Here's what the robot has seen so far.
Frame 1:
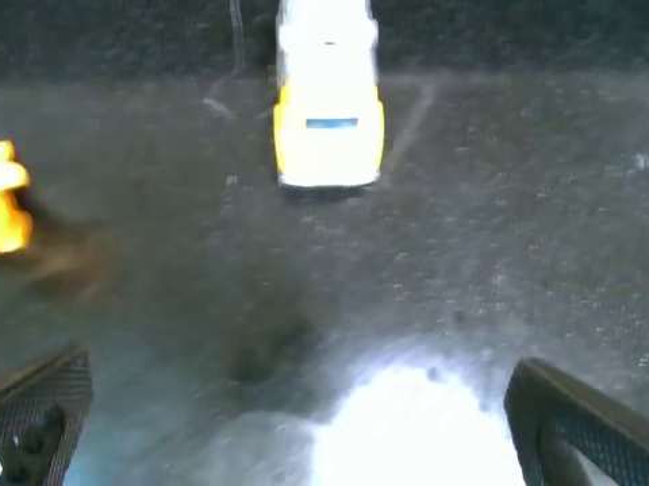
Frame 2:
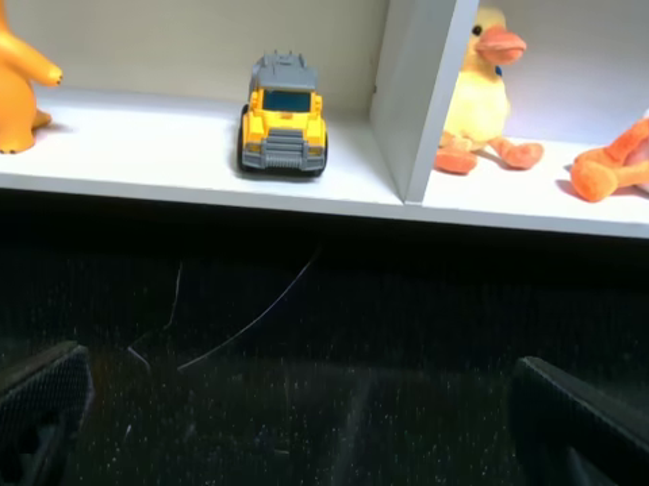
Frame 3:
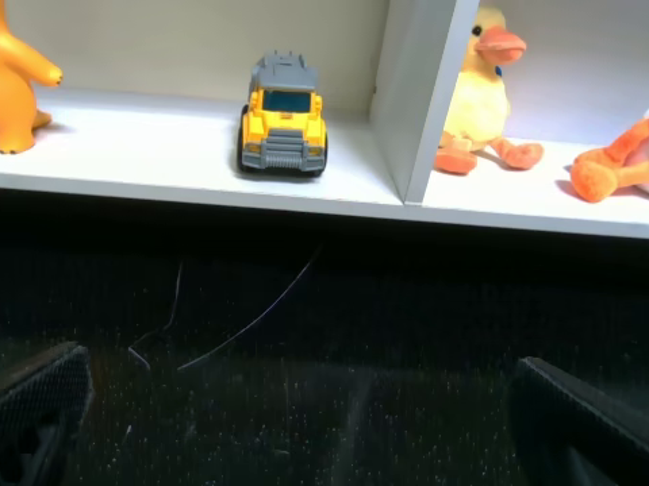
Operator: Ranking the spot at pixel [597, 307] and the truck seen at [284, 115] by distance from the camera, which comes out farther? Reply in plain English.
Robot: The spot at pixel [597, 307] is deeper.
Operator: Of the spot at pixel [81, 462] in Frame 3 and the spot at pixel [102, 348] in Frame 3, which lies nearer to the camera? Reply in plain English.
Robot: It's the spot at pixel [81, 462] in Frame 3.
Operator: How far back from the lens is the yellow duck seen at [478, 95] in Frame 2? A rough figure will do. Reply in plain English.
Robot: 357 millimeters from the camera.
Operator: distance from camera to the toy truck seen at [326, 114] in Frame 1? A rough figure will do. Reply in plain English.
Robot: Roughly 224 millimeters from the viewpoint.
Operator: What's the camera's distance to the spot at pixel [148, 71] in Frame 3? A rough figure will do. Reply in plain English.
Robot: Estimated at 421 millimeters.
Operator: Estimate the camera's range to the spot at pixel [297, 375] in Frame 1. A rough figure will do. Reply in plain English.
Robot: I'd say 251 millimeters.
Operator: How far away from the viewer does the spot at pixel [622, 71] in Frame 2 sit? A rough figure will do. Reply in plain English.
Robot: It's roughly 418 millimeters from the lens.
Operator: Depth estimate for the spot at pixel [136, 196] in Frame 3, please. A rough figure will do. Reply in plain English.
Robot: I'd say 284 millimeters.
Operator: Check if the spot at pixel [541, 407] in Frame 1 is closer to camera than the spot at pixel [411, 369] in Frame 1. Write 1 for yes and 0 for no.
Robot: 1
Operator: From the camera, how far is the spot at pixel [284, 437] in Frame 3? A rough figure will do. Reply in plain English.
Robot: About 245 millimeters from the camera.
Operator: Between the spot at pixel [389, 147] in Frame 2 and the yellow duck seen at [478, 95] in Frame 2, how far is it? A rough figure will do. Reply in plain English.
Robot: About 82 millimeters, straight-line.
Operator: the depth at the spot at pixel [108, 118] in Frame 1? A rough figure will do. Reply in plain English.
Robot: 280 millimeters, roughly.
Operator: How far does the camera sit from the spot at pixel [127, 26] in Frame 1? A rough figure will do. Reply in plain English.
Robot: It's roughly 297 millimeters from the lens.
